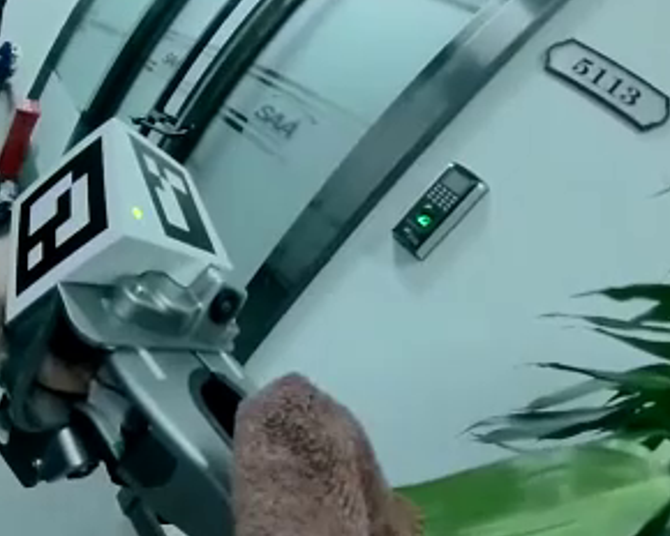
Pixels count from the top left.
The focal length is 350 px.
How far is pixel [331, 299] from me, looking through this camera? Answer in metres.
0.787 metres
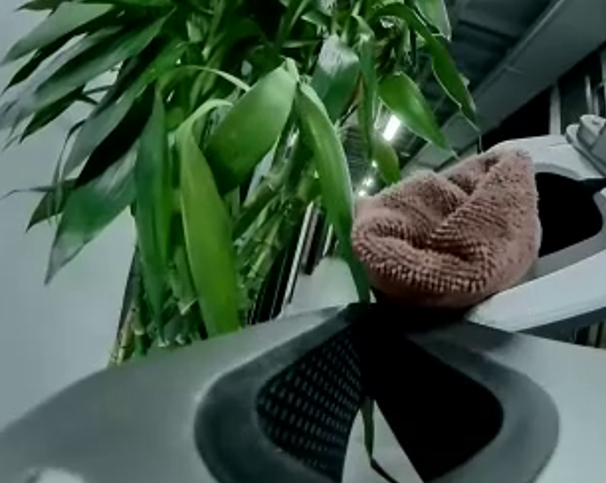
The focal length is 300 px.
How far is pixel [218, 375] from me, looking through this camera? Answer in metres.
0.078 metres
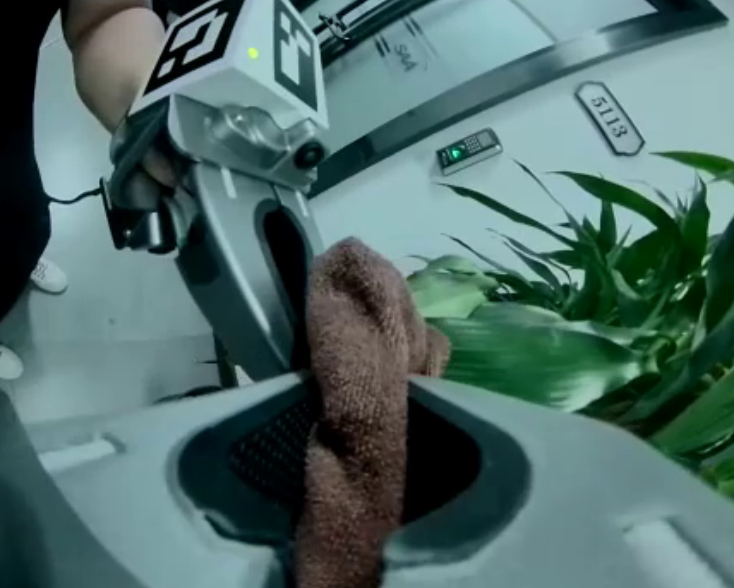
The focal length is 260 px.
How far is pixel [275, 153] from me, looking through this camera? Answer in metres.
0.110 metres
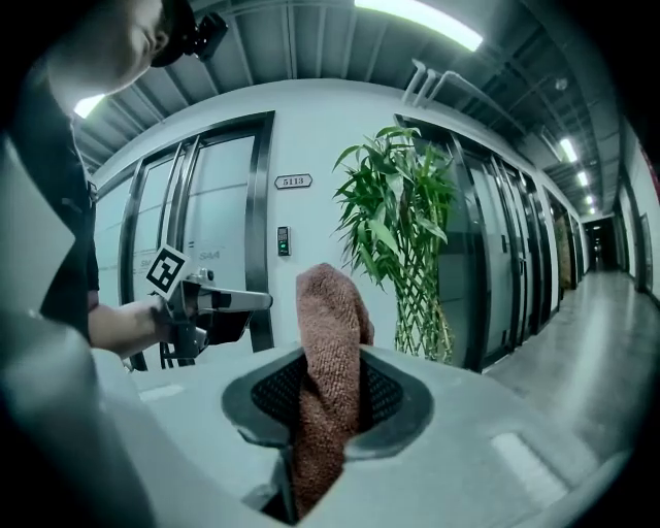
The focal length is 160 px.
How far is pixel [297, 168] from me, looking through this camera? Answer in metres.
1.018 metres
